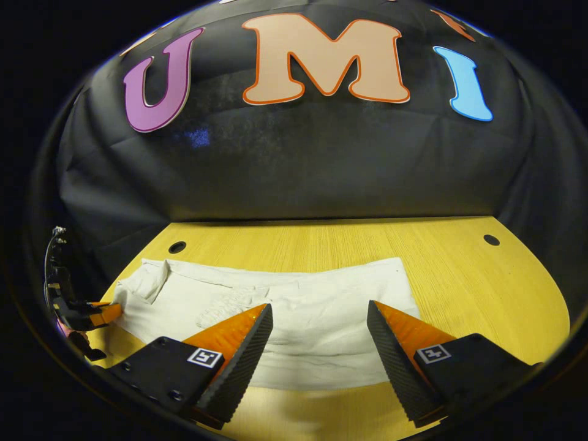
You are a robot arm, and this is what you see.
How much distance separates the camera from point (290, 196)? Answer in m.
0.438 m
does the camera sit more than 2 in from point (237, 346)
Yes
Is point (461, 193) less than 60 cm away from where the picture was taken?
Yes
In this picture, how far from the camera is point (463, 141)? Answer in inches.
12.0 in
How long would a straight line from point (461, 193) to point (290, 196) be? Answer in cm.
46.4 cm
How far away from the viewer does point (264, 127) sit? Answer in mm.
342 mm
